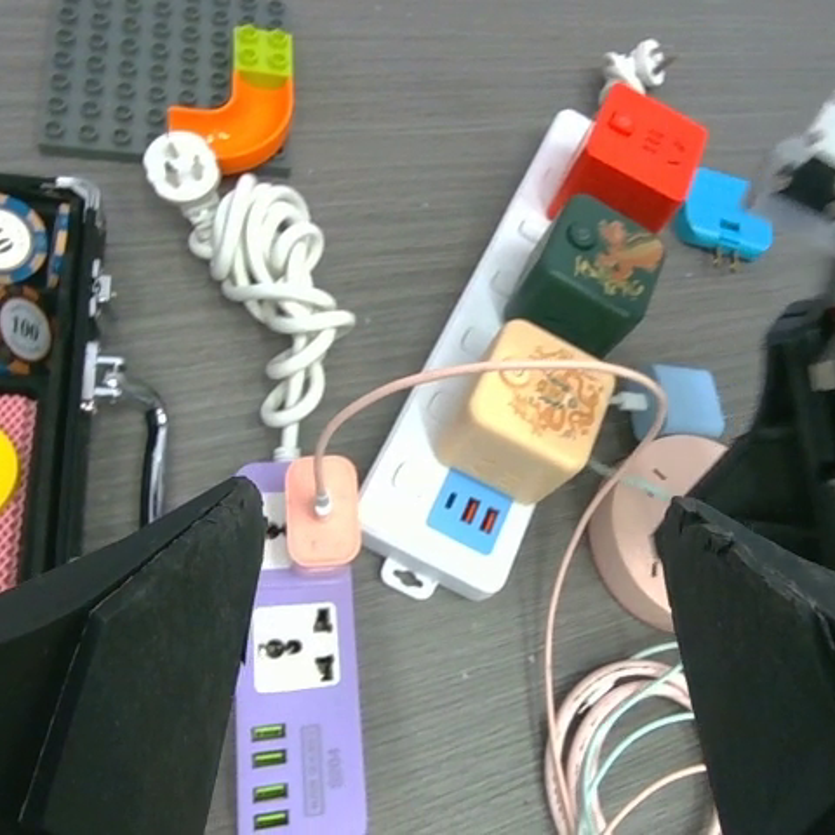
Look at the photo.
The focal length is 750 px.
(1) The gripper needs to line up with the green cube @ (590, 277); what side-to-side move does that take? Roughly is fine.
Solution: right: 6 cm
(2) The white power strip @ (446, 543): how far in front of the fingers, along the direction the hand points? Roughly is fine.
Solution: approximately 10 cm
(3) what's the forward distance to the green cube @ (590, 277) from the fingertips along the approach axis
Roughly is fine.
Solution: approximately 19 cm
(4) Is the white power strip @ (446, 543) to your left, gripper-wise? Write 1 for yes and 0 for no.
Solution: 1
